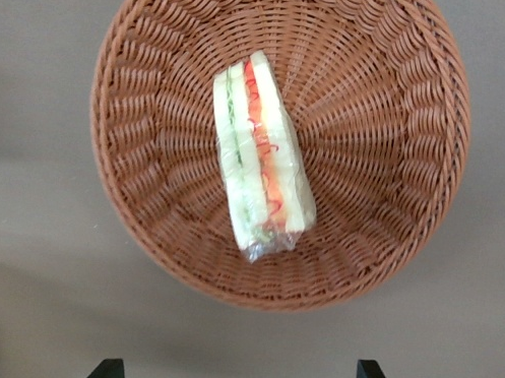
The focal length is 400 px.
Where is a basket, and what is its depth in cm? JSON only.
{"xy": [392, 192], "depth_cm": 34.4}
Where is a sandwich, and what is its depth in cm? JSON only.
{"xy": [260, 158], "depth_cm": 26.6}
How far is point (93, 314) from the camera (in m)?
0.458
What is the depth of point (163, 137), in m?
0.354
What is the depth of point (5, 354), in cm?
50.0
